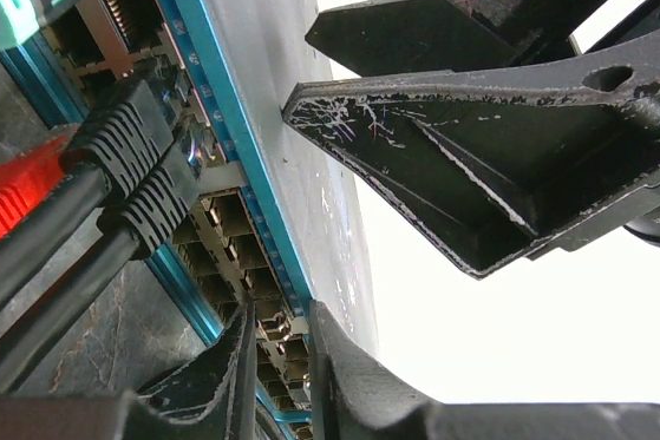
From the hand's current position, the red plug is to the left.
